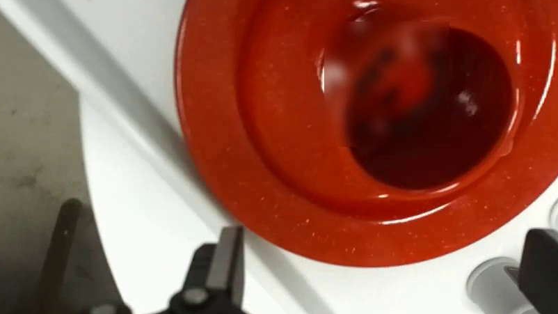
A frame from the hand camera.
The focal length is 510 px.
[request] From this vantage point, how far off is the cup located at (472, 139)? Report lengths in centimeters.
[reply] about 28.7 centimeters
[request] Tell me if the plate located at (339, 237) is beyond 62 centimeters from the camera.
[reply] no
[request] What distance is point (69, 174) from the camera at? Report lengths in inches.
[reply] about 48.3 inches
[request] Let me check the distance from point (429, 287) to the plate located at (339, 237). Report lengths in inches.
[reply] about 3.9 inches
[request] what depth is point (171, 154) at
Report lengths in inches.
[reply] about 12.8 inches
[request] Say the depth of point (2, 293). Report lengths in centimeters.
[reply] about 134.0 centimeters
